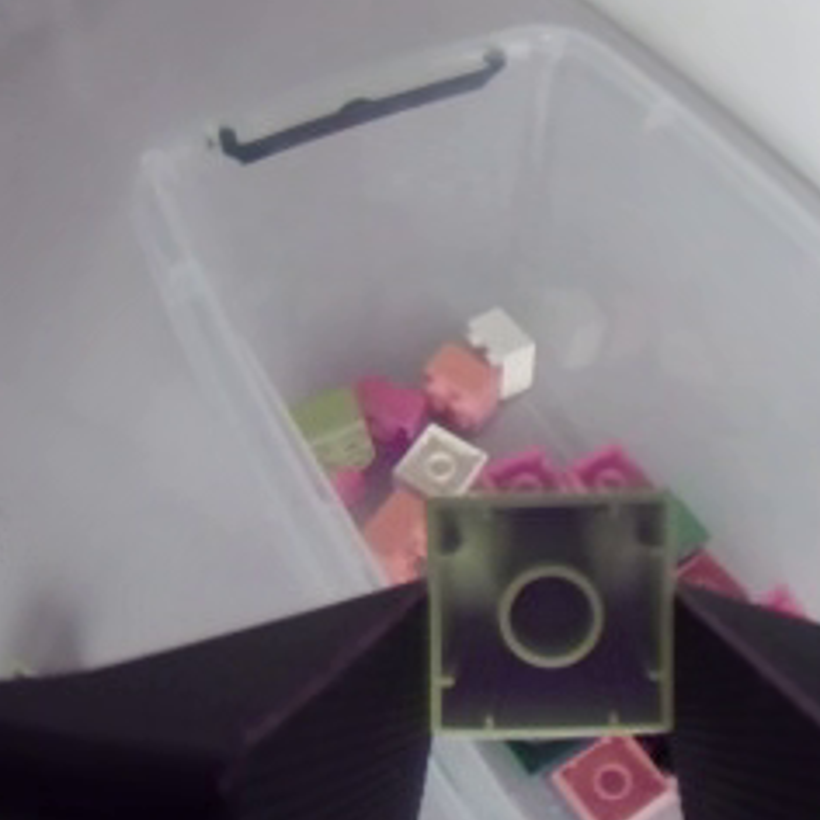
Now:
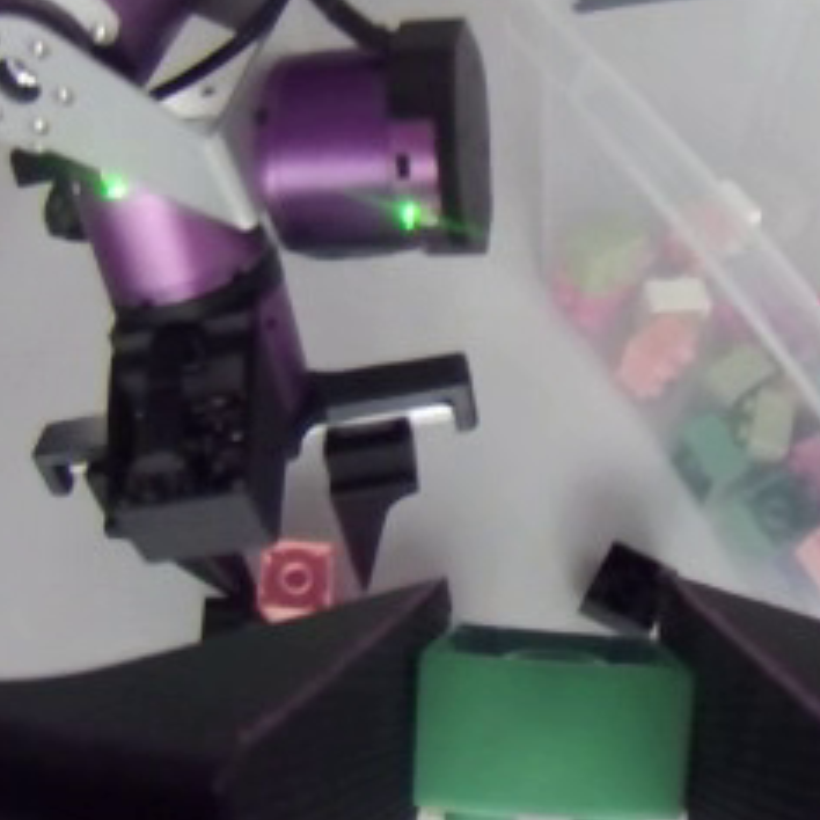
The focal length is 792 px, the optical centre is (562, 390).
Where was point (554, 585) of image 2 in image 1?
hidden
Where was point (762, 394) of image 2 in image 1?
hidden
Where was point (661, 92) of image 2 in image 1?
[379, 229]
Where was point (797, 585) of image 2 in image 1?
out of view
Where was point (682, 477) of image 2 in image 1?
hidden
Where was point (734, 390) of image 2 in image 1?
hidden
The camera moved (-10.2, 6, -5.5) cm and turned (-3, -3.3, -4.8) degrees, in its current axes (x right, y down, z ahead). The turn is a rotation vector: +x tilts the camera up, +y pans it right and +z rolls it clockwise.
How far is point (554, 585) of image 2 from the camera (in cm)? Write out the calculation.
Match in image 1: hidden, so can't triangulate
Estimated depth ≈ 34.4 cm
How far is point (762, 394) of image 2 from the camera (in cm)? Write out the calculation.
Match in image 1: hidden, so can't triangulate
Estimated depth ≈ 27.0 cm
